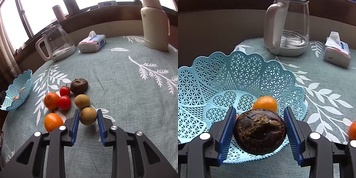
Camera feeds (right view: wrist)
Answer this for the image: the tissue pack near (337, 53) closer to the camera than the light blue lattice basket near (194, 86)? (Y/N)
N.
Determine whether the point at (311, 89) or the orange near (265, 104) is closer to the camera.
orange near (265, 104)
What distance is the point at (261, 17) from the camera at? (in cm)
55.7
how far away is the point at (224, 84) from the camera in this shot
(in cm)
26.3
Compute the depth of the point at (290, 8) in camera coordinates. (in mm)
342
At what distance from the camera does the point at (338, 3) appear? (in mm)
482
